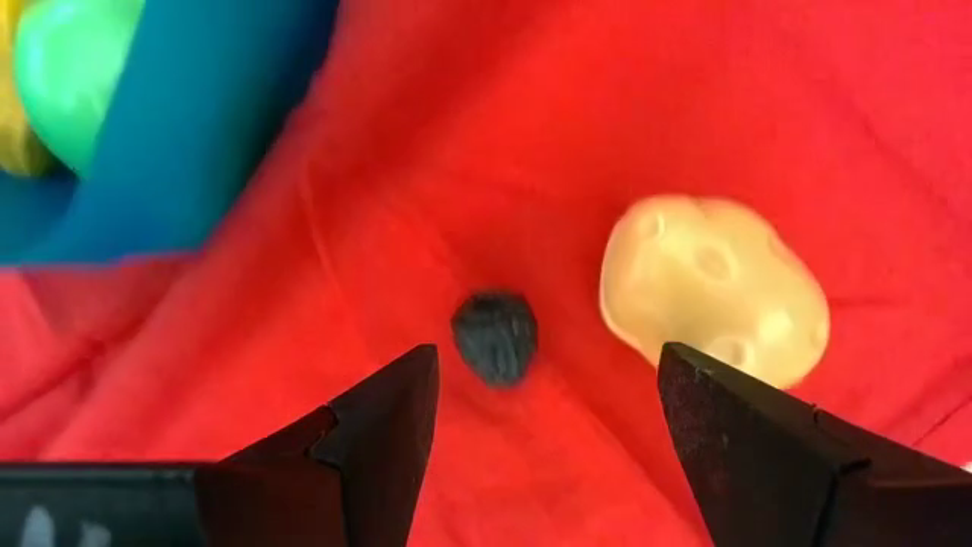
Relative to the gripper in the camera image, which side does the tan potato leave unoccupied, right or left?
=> left
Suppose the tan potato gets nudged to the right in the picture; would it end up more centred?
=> no
